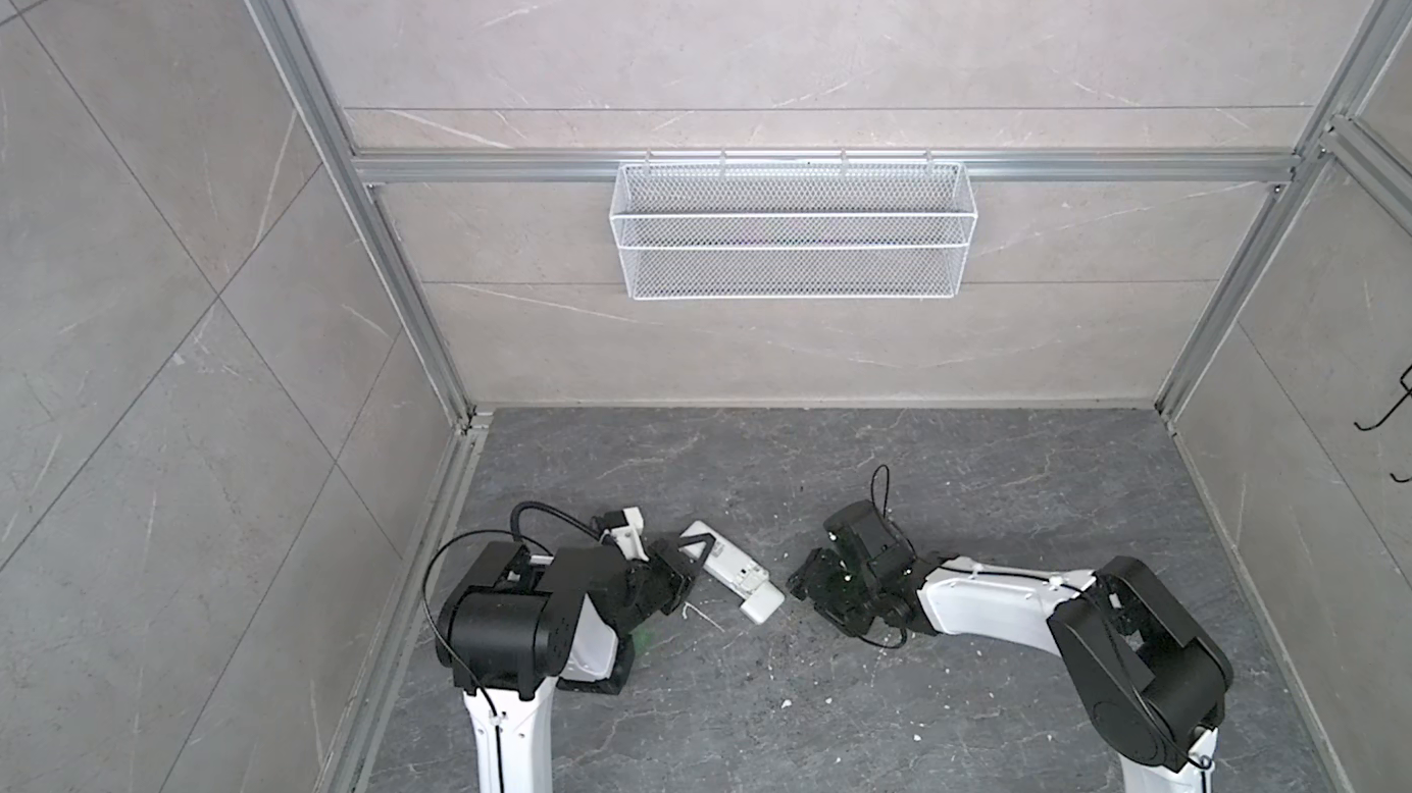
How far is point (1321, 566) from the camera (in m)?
0.972
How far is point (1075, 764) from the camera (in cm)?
86.6
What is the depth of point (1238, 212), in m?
1.001
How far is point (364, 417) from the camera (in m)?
0.997
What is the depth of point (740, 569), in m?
1.003
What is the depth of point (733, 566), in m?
1.006
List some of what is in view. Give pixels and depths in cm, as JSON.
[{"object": "white wire mesh basket", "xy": [900, 235], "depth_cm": 90.2}]
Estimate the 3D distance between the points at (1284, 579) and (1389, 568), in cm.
18.7
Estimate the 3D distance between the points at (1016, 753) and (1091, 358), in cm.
64.1
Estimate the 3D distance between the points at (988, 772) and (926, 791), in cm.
7.7
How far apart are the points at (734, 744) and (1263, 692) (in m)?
0.660
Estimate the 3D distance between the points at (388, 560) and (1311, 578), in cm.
126.6
